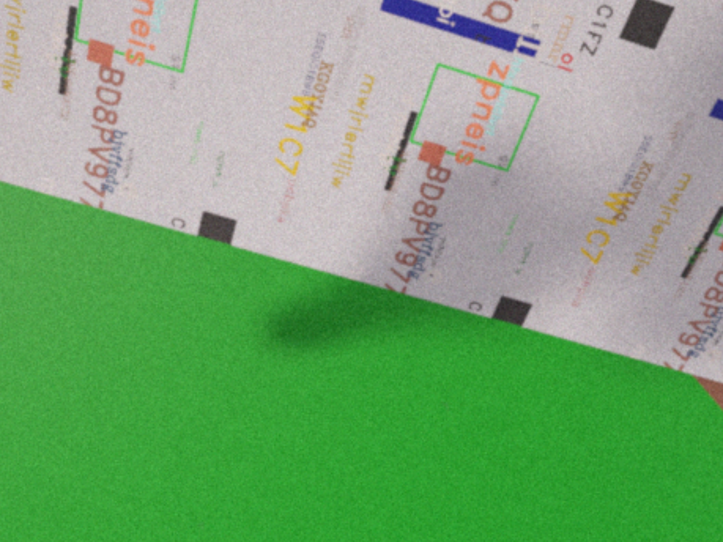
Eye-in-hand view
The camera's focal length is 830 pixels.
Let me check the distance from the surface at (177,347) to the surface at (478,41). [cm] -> 8.6 cm
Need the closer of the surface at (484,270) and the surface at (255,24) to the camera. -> the surface at (255,24)
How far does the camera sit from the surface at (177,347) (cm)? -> 17.3 cm
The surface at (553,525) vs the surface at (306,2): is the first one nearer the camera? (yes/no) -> no
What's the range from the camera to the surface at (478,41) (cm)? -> 13.9 cm
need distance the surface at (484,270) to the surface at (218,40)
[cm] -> 6.5 cm
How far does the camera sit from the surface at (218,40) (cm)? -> 14.0 cm
